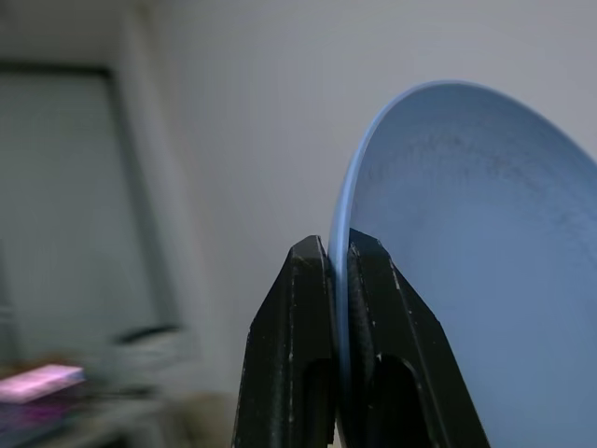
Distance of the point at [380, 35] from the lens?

78.4 cm

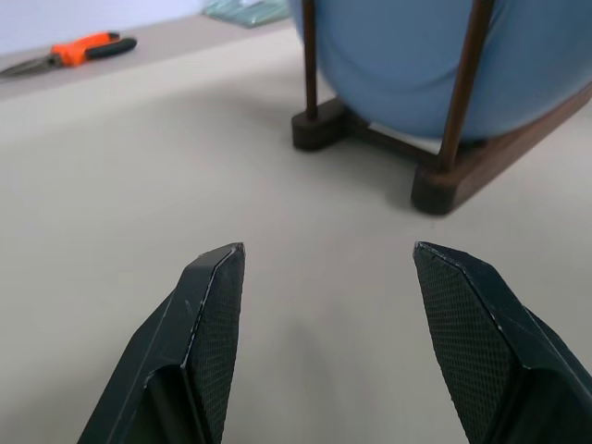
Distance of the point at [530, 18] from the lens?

13.3 cm

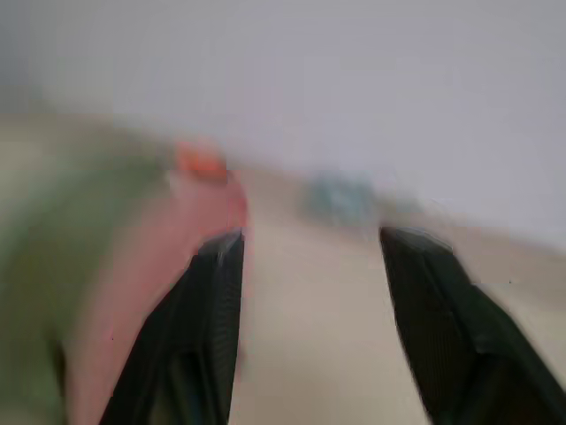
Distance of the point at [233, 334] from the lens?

8.1 cm

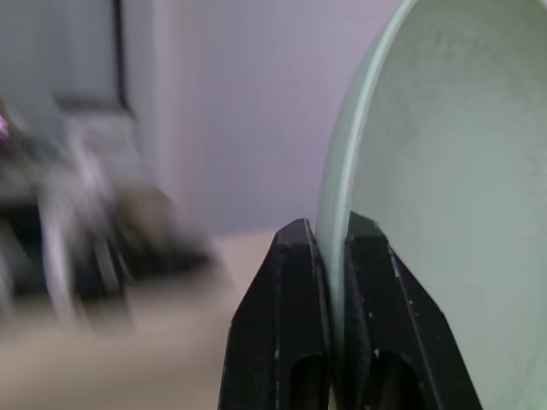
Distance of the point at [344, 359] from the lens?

6.7 cm

